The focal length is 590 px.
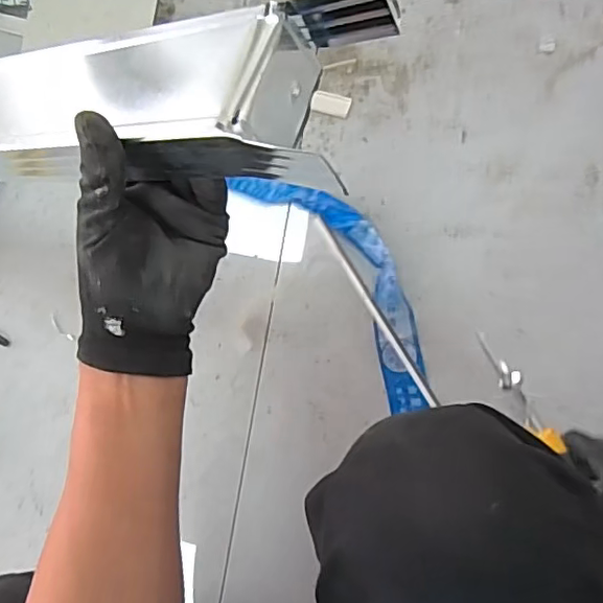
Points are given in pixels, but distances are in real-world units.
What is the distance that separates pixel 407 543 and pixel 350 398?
14.63 inches

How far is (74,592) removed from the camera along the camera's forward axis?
28.2cm

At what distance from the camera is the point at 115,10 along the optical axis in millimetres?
688

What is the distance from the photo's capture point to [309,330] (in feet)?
2.221

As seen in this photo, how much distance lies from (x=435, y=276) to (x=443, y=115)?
7.03 inches

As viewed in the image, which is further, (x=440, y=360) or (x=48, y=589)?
(x=440, y=360)

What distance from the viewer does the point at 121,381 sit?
31.1 centimetres

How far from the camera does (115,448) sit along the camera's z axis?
30.6cm

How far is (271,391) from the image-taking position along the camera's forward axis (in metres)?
0.678

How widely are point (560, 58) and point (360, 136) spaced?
0.213 metres

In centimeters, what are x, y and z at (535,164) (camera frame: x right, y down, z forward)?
(23.7, -14.3, 66.1)

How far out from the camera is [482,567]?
0.919ft

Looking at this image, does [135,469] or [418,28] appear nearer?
[135,469]

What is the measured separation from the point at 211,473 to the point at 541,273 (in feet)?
1.370

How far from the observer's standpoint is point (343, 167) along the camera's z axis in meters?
0.684

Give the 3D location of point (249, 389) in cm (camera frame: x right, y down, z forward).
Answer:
(-6.6, 10.3, 68.1)

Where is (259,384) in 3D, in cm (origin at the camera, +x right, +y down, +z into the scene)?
(-5.3, 9.6, 68.1)

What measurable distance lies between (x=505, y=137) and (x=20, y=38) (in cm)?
61.1

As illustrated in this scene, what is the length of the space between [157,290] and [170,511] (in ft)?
0.407

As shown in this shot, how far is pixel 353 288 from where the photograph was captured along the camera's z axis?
2.187ft
